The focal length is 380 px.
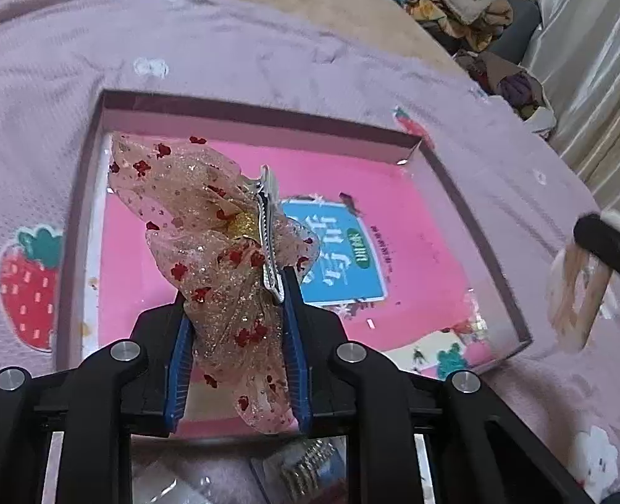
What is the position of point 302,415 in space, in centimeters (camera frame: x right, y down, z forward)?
(0.0, 3.2, 7.0)

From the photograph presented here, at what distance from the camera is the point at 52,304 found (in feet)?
0.542

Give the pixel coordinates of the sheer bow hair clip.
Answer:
(215, 241)

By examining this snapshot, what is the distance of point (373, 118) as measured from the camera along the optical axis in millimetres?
408

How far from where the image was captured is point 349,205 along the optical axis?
1.010ft

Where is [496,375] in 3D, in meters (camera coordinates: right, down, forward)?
(0.152, 0.103, 0.270)

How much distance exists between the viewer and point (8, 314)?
148mm

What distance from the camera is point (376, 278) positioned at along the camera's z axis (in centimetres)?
27.5

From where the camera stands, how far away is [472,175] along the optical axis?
432mm

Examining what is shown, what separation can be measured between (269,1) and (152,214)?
619mm

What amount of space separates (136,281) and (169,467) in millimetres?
106

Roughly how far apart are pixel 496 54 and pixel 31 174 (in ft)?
6.636

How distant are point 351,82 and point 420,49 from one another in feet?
1.321

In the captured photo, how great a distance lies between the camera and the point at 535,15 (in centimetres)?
141.8

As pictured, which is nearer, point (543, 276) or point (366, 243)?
point (366, 243)

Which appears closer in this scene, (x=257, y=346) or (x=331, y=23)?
(x=257, y=346)

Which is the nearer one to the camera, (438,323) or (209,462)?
(209,462)

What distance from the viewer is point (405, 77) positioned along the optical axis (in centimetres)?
54.0
